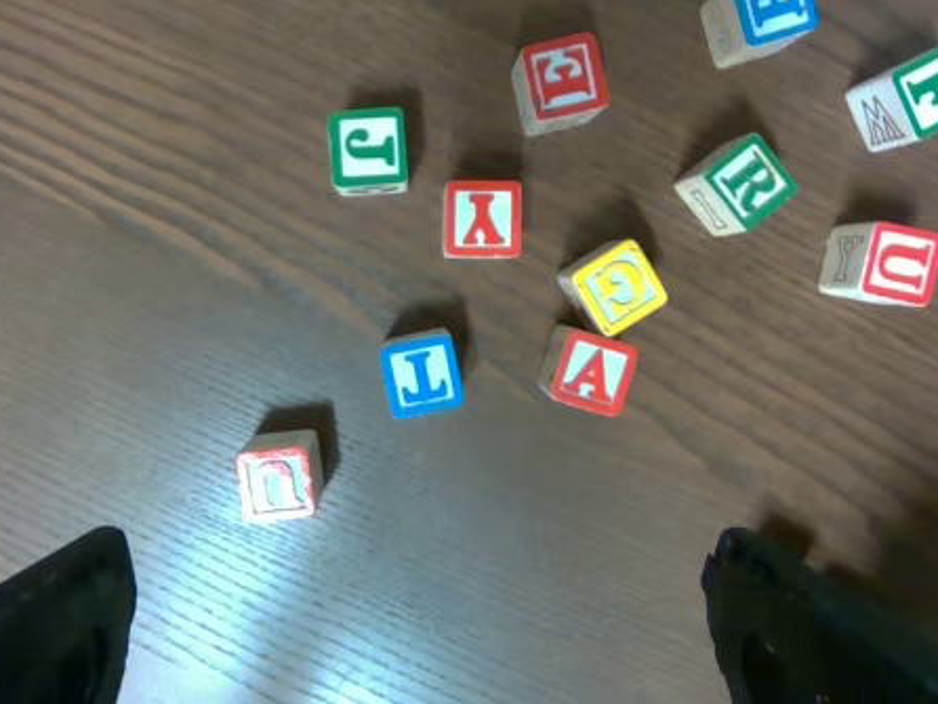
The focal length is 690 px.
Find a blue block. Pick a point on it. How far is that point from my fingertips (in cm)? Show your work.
Where the fingertips would meet: pixel (408, 568), depth ≈ 9.5 cm
Blue block: pixel (421, 370), depth ≈ 27.8 cm
Forward = object depth − fingertip depth = 27.8 − 9.5 = 18.3 cm
Right of the fingertips ≈ 0.4 cm
Down from the fingertips ≈ -1.6 cm
Straight-line distance = √(forward² + right² + down²) = √(18.3² + 0.4² + (-1.6)²) = 18.4 cm
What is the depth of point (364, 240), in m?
0.304
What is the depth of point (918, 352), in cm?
31.0
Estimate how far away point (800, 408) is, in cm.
31.1
